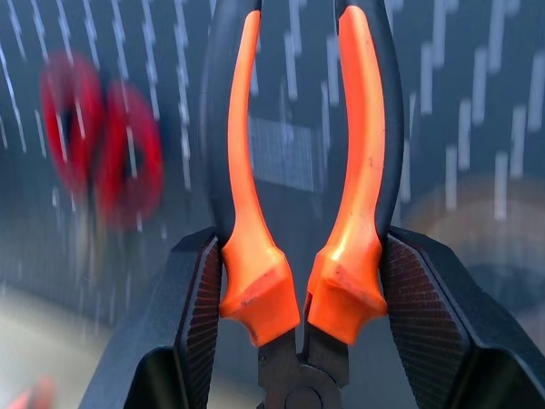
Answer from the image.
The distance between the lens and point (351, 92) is 8.9cm.
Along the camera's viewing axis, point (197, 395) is 6.6cm out.
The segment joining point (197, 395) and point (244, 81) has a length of 6.8cm.
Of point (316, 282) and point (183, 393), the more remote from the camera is point (316, 282).
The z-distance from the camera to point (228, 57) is 8.3cm.
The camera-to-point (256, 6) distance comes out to 8.4cm.
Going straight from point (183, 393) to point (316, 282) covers 3.9cm.
